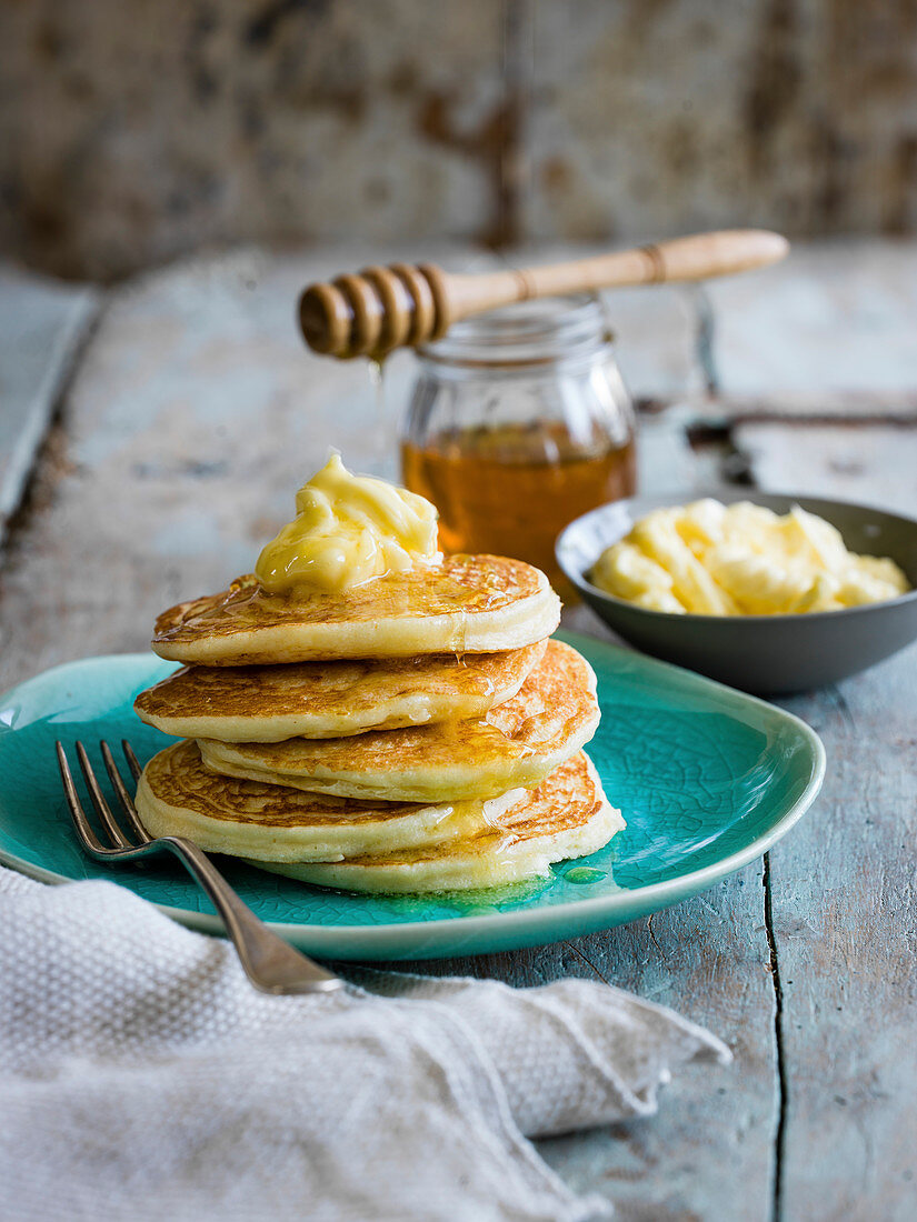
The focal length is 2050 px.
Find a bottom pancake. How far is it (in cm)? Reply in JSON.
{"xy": [293, 817], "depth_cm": 49.3}
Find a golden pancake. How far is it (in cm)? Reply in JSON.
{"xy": [331, 697], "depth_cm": 49.6}
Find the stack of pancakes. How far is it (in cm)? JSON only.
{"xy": [378, 732], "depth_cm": 50.1}
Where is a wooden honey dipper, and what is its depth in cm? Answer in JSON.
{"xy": [454, 296], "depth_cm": 68.6}
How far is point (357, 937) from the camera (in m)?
0.457
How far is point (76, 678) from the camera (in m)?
0.604
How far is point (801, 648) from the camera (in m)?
0.604
